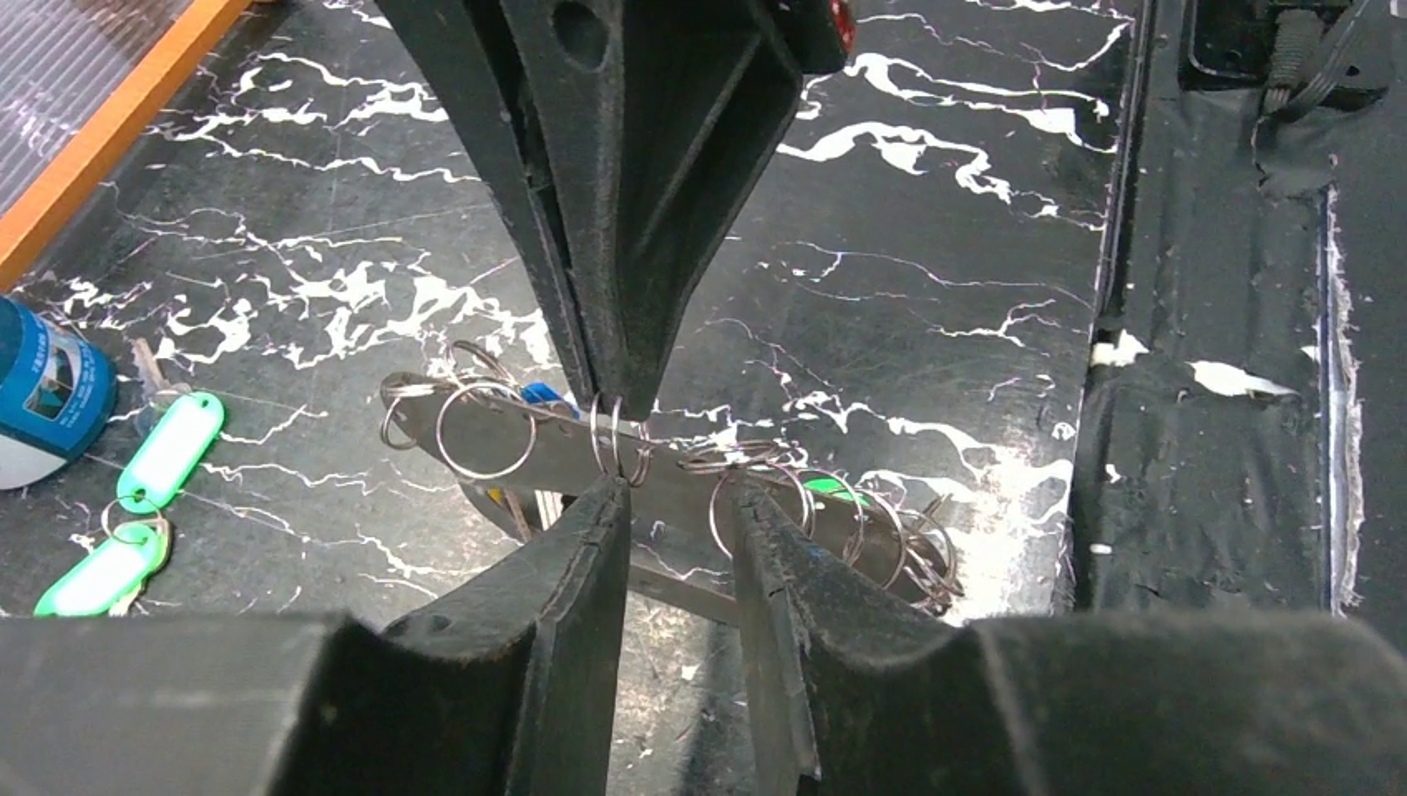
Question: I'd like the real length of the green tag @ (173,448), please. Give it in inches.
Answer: 1.9 inches

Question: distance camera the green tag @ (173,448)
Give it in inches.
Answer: 10.4 inches

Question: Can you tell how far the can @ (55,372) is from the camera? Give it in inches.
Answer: 10.1 inches

